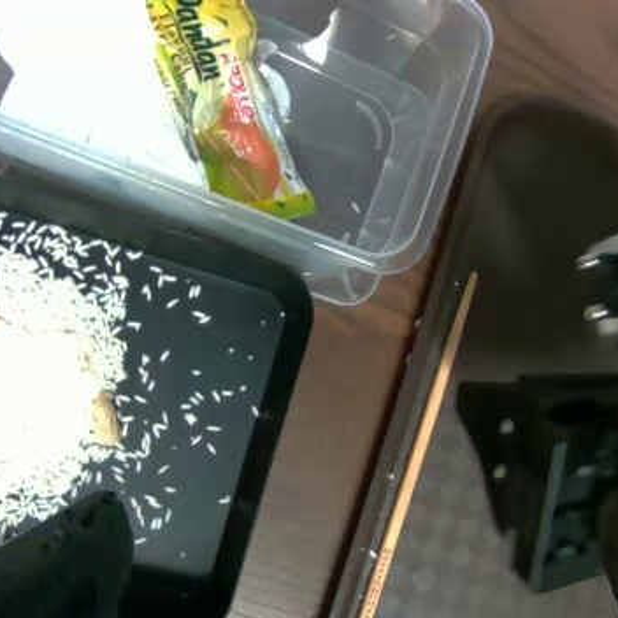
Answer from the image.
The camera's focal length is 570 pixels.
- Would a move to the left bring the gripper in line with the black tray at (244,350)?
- Yes.
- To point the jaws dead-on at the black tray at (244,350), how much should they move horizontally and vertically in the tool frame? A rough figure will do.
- Left 6cm and down 8cm.
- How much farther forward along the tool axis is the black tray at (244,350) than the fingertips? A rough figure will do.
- 20cm.
